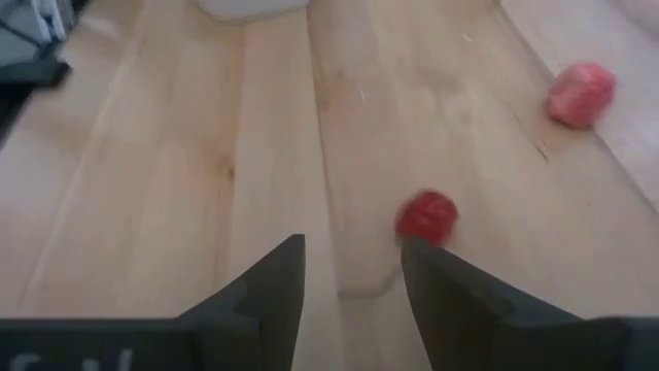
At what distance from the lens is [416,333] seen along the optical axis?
12.2 centimetres

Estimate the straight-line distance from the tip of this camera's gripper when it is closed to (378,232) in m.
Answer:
0.039

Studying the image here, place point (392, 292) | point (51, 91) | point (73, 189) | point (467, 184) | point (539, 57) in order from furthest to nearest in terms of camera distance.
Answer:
1. point (51, 91)
2. point (539, 57)
3. point (73, 189)
4. point (467, 184)
5. point (392, 292)

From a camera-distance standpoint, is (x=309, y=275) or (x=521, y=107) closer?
(x=309, y=275)

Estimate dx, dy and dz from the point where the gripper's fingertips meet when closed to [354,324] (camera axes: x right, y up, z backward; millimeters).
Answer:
(0, -33, -17)

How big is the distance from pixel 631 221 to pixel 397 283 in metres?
0.102

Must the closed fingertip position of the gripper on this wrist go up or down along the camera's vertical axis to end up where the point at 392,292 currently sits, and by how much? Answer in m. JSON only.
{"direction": "down", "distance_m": 0.023}

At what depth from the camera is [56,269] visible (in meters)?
0.152

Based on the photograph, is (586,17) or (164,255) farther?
(586,17)

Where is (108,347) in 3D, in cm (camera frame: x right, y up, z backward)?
(-2.3, -1.7, -3.5)

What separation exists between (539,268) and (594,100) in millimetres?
90

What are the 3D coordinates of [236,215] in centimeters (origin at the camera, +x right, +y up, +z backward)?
(-4.3, -1.4, -15.9)

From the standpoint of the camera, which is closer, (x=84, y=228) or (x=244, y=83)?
(x=84, y=228)

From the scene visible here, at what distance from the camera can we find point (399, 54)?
21.5cm

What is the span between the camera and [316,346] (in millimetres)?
123

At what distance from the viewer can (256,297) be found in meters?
0.065

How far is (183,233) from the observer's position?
0.156 metres

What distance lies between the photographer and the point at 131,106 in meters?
0.213

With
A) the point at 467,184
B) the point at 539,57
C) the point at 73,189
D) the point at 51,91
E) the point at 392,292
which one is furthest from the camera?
the point at 51,91

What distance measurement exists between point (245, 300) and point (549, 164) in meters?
0.157

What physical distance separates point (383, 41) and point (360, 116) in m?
0.072

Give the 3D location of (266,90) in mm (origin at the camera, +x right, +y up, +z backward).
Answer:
(-38, 60, -208)

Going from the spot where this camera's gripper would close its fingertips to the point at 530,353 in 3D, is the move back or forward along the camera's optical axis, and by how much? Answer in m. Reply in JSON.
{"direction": "back", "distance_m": 0.058}

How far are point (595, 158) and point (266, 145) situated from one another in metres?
0.162

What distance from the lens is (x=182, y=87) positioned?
218 mm

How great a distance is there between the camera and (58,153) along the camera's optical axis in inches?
7.69
